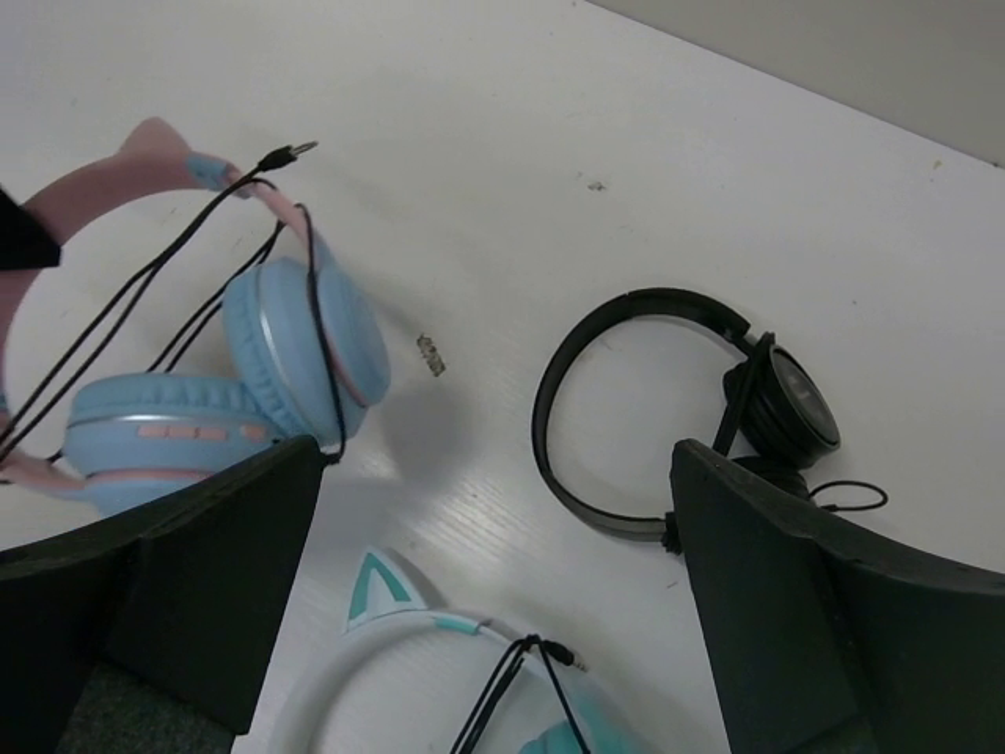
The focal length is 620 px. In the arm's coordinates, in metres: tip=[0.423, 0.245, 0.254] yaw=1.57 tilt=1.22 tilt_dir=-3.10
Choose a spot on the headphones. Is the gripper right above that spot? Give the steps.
Headphones: pixel (151, 432)
Going straight down, the gripper lands at: (548, 539)
Error right in the picture ≈ -0.142 m
Error up in the picture ≈ 0.025 m
Picture right, in the arm's axes = (cos(yaw), sin(yaw)) = (cos(1.57), sin(1.57)) = (0.001, 1.000)
Picture up, in the arm's axes = (-sin(yaw), cos(yaw)) = (-1.000, 0.001)
Move = error right × picture right + error up × picture up = -0.142 × (0.001, 1.000) + 0.025 × (-1.000, 0.001) = (-0.025, -0.142) m
Target = tip + move = (0.423, 0.245) + (-0.025, -0.142) = (0.398, 0.103) m
Length of the move = √((-0.025)² + (-0.142)²) = 0.144 m
Lined up (within 0.02 m)? 0.144 ≥ 0.02, so no
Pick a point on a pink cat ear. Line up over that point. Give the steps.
Pink cat ear: pixel (151, 137)
Going straight down, the gripper lands at: (548, 539)
Error right in the picture ≈ -0.201 m
Error up in the picture ≈ 0.194 m
Picture right, in the arm's axes = (cos(yaw), sin(yaw)) = (cos(1.57), sin(1.57)) = (0.001, 1.000)
Picture up, in the arm's axes = (-sin(yaw), cos(yaw)) = (-1.000, 0.001)
Move = error right × picture right + error up × picture up = -0.201 × (0.001, 1.000) + 0.194 × (-1.000, 0.001) = (-0.194, -0.201) m
Target = tip + move = (0.423, 0.245) + (-0.194, -0.201) = (0.229, 0.044) m
Length of the move = √((-0.194)² + (-0.201)²) = 0.279 m
Lined up to begin with (within 0.02 m)? 0.279 ≥ 0.02, so no
